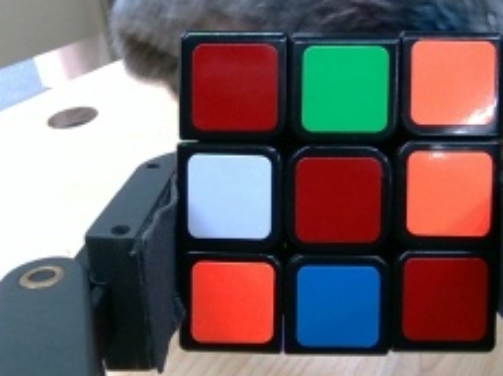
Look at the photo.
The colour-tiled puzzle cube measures 6.0cm across.
